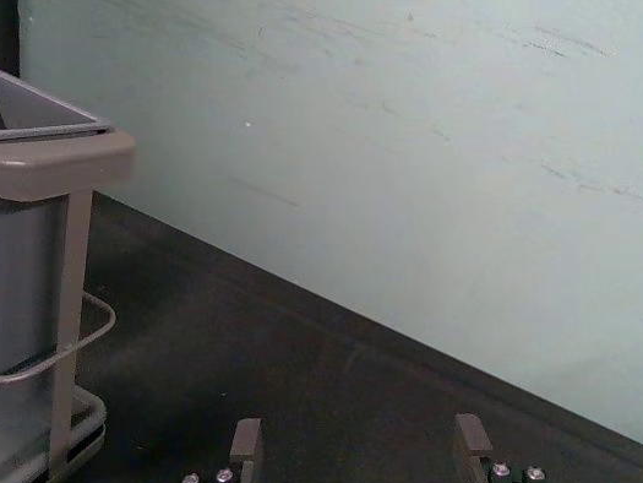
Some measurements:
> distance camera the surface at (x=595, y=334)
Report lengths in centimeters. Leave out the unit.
66.8
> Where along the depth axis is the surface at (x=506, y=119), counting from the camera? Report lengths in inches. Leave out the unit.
24.2
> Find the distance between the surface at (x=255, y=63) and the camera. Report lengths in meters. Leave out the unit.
0.693
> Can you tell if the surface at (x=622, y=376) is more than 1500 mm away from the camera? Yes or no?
no
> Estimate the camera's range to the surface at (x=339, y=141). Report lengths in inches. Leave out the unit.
27.3
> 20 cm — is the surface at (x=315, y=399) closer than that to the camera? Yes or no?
no
